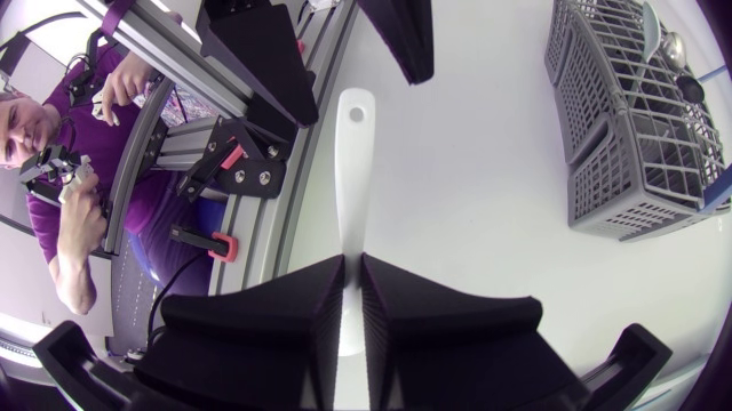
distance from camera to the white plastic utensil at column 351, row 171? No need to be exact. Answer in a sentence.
The camera sees the white plastic utensil at column 351, row 171 at a depth of 4 inches.

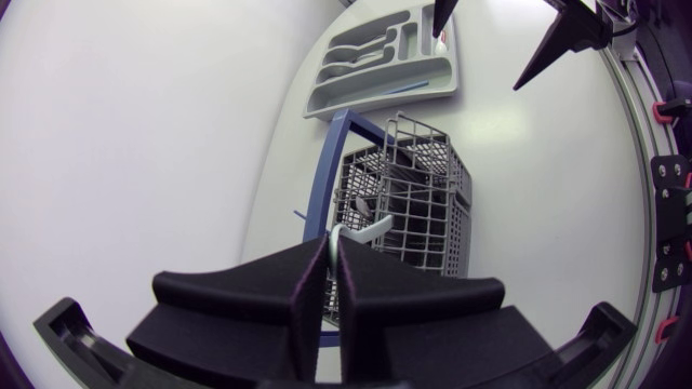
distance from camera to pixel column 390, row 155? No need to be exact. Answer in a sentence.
The camera sees pixel column 390, row 155 at a depth of 9 inches.

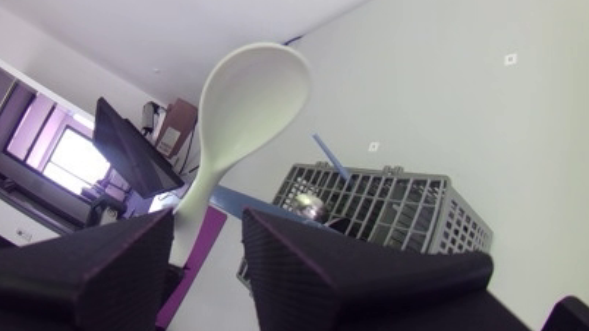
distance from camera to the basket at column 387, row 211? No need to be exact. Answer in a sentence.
The camera sees the basket at column 387, row 211 at a depth of 10 inches.

